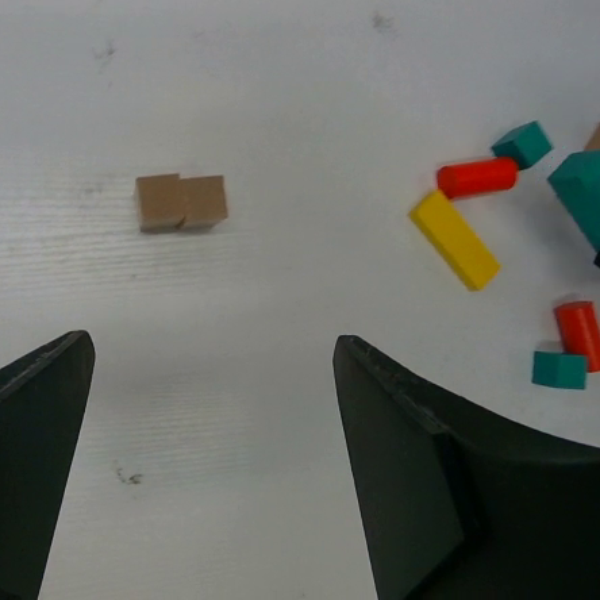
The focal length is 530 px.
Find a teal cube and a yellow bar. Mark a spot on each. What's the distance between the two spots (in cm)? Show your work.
Teal cube: at (525, 143), depth: about 37.0 cm
Yellow bar: at (434, 215), depth: about 36.9 cm
Offset in the image plane: about 8.3 cm
Depth offset = 37.0 - 36.9 = 0.1 cm
Distance = sqrt(offset in the image plane^2 + depth offset^2) = sqrt(8.3^2 + 0.1^2) = 8.3 cm
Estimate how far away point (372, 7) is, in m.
0.37
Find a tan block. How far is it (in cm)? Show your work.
Pixel: (161, 207)
Opposite edges: (136, 206), (185, 200)
Size in pixels = sqrt((185 - 136)^2 + (206 - 200)^2) = 49 px
Physical size: about 2.7 cm
Depth = focal length * physical size / size in pixels = 530 * 2.7 / 49 = 29.2 cm
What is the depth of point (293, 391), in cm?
35.9
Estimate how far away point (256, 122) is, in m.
0.35
